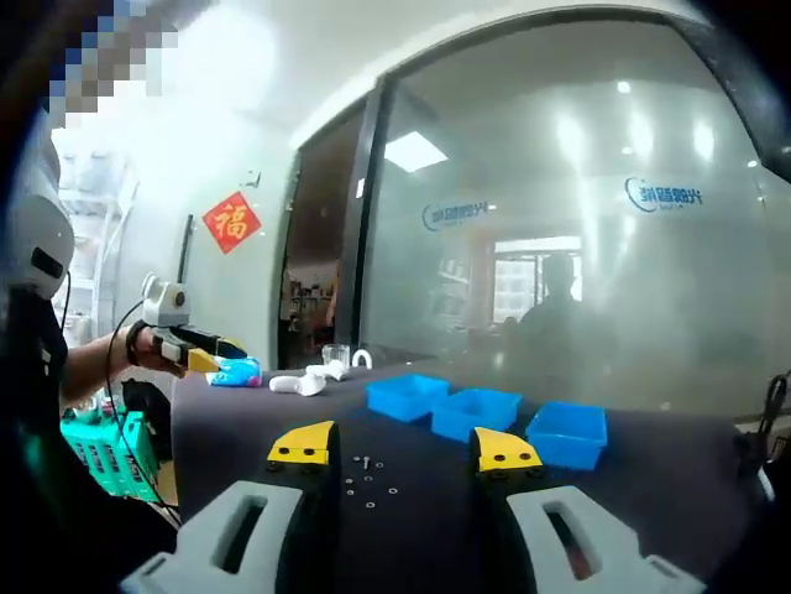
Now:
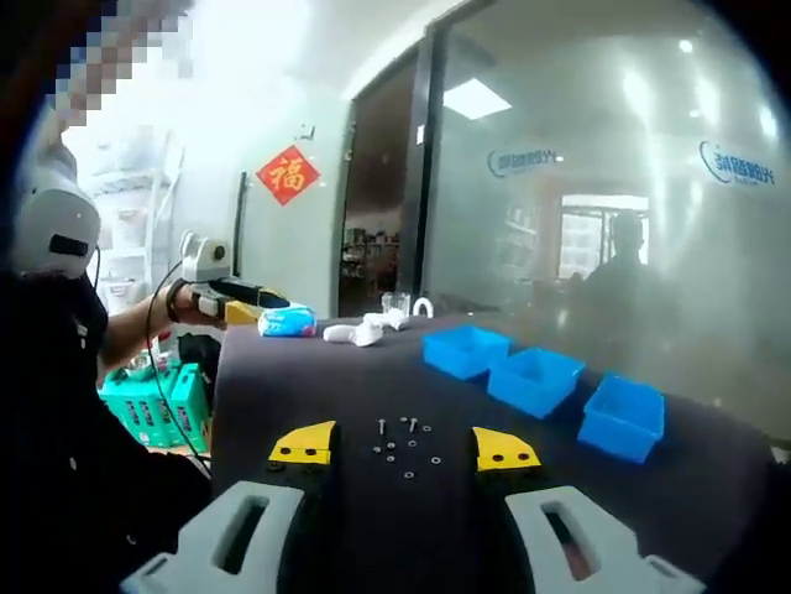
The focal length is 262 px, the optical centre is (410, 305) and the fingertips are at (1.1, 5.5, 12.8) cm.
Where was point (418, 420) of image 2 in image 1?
[370, 458]
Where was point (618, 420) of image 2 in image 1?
[561, 435]
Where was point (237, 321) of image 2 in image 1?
[199, 368]
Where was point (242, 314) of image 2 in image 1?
[206, 362]
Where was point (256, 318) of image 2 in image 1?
[213, 363]
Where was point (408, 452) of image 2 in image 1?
[366, 486]
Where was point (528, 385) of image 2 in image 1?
[470, 420]
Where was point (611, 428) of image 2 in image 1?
[555, 445]
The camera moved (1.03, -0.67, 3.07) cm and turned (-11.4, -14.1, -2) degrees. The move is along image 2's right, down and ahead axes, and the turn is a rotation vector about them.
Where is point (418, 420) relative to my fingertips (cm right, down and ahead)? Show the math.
Same point in image 1: (370, 458)
Lens distortion: too large to triangulate
Depth by eye ≈ 31.7 cm
Right of the camera ≈ 1.0 cm
Down from the camera ≈ 15.0 cm
Offset = (right, down, depth) - fingertips = (1.0, 15.0, 31.7) - (1.1, 5.5, 12.8) = (-0.1, 9.5, 18.9) cm
Between the fingers? no
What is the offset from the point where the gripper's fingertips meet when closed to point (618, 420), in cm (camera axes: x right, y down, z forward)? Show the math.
Same point in image 1: (561, 435)
Lens distortion: too large to triangulate
Depth by eye ≈ 21.6 cm
Right of the camera ≈ 24.9 cm
Down from the camera ≈ 13.8 cm
Offset = (right, down, depth) - fingertips = (24.9, 13.8, 21.6) - (1.1, 5.5, 12.8) = (23.8, 8.3, 8.8) cm
Between the fingers? no
